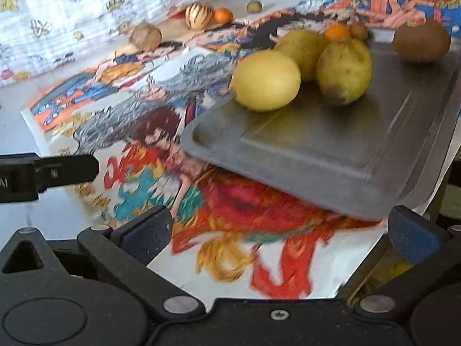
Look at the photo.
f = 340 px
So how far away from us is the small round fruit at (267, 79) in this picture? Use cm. It's roughly 27.7 centimetres from the lens.
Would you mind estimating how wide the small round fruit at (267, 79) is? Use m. Something like 0.061 metres.
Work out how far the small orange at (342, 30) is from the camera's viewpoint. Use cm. The depth is 39.0 centimetres.
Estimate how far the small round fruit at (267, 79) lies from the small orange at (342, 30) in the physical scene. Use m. I'd say 0.161 metres.
